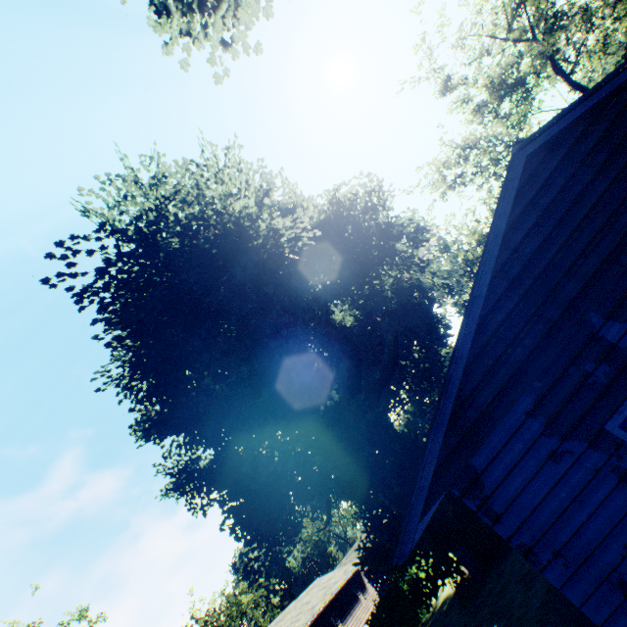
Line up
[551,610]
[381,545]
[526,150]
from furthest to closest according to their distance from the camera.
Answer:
1. [381,545]
2. [551,610]
3. [526,150]

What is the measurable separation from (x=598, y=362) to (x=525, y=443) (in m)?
1.53

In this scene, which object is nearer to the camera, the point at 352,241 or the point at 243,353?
the point at 352,241

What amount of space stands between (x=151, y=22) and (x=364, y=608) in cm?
4346

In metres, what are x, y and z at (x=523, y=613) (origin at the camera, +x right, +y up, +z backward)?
(6.20, -8.86, -9.25)

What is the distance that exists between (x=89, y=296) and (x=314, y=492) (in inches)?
609

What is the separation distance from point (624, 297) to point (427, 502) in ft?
13.9

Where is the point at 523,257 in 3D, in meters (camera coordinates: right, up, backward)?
(3.53, 0.95, -5.27)

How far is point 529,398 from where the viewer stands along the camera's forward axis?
4754 millimetres

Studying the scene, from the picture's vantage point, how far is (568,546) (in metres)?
4.16

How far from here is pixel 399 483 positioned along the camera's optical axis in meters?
17.7

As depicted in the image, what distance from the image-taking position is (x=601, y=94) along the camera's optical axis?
4844mm

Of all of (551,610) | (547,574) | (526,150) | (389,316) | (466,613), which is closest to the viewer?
(547,574)

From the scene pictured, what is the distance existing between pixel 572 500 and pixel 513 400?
54.8 inches

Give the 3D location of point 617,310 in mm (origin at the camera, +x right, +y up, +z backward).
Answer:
(4378, 49, -4512)

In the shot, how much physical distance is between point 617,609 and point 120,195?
1591 centimetres

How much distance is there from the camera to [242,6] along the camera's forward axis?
29.9 ft

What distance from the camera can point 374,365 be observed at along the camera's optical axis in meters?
24.3

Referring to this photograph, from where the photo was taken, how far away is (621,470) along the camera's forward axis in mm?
4094

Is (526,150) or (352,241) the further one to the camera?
(352,241)

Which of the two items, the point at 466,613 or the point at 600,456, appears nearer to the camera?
the point at 600,456

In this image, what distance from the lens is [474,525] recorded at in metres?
14.6

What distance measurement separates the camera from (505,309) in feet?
17.1
